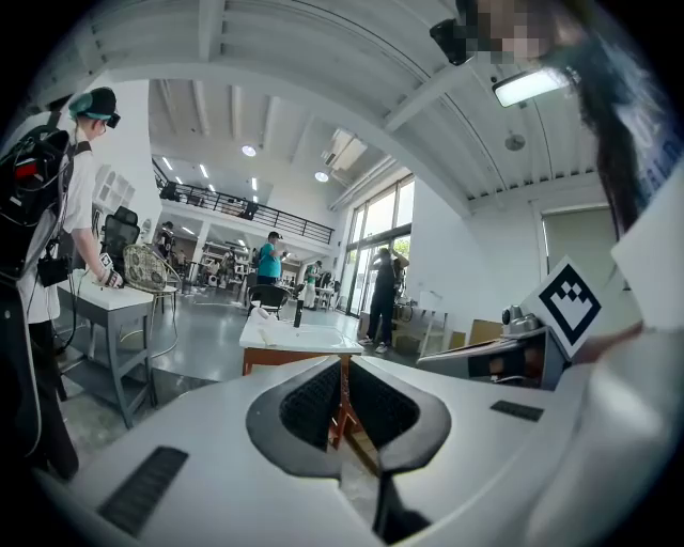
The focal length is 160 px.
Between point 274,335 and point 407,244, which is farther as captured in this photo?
point 407,244

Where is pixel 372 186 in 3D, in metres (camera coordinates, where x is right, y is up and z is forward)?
(0.931, 2.986, 4.962)

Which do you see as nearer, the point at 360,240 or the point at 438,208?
the point at 438,208

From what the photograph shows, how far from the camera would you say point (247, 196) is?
5.516m

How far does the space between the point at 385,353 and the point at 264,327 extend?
192.0 cm

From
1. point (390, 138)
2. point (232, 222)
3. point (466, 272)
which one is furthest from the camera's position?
point (232, 222)

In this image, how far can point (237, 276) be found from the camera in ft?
16.688

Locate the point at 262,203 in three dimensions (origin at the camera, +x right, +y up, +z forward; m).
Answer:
(-3.355, 2.941, 5.855)

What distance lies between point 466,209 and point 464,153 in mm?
936

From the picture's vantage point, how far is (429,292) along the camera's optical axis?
2095 mm

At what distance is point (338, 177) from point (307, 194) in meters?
1.657

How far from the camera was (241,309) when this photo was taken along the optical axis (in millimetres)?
2959

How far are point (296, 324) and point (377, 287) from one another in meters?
1.736

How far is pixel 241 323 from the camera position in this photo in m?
2.175

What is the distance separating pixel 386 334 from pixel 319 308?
3.169 m

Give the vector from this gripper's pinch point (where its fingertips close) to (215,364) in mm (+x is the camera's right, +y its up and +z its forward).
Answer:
(-1070, -684, 905)

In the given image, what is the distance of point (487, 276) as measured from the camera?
1857 millimetres

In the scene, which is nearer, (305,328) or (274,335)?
(274,335)

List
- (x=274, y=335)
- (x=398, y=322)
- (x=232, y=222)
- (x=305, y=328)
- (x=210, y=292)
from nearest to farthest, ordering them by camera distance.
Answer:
1. (x=274, y=335)
2. (x=305, y=328)
3. (x=398, y=322)
4. (x=210, y=292)
5. (x=232, y=222)

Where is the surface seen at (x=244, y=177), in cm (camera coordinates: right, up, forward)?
(-392.3, 382.2, 514.8)

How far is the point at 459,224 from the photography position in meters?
2.363

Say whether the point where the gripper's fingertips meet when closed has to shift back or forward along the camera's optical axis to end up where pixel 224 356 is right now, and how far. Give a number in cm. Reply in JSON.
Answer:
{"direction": "forward", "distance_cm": 108.2}

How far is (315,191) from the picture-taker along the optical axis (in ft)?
21.324

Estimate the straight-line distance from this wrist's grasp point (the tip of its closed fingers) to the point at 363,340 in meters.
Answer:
2.646

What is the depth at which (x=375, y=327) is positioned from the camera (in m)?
2.563

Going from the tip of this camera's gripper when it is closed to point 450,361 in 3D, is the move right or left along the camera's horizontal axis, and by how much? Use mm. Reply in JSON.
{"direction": "right", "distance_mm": 95}

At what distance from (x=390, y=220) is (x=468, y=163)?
9.650ft
